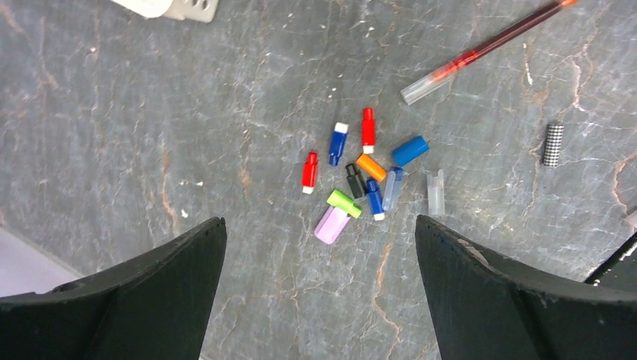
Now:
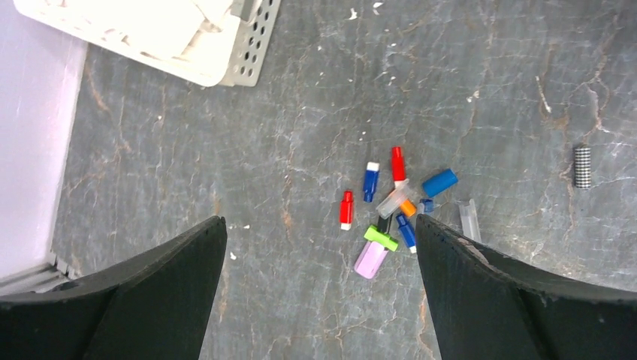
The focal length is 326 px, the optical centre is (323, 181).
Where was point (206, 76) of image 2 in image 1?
[149, 3]
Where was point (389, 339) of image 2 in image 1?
[345, 301]
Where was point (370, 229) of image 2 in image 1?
[334, 194]
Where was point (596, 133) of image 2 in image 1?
[572, 110]
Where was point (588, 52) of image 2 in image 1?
[581, 22]
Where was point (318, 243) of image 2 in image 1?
[278, 205]
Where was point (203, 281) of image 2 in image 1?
on the gripper
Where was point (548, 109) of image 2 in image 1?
[530, 81]
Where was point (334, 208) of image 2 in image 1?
[296, 170]
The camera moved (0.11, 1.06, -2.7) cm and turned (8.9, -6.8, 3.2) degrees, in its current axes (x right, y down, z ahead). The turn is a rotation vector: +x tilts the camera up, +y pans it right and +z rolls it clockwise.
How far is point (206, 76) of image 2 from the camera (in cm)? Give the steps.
Match in image 1: (149, 3)
Lens distortion: small
Corrected for the turn = (149, 3) rotated by (-8.9, 6.8, -3.2) degrees = (198, 79)
Parallax in x = 198 - 206 = -8 px, too small to triangulate
Estimated depth ~ 29.8 cm
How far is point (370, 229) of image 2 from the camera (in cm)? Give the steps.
Match in image 1: (334, 194)
Lens distortion: small
Corrected for the turn = (334, 194) rotated by (-8.9, 6.8, -3.2) degrees = (376, 244)
Parallax in y = 244 - 229 = 15 px
Pixels from centre = 244 - 181 = 63 px
Depth = (focal length * move down - pixels from centre * move ahead) / parallax = (326 * 1.06 - 63 * (-2.7)) / 15 = (345.56 - (-170.1)) / 15 = 515.66 / 15 = 34.4 cm
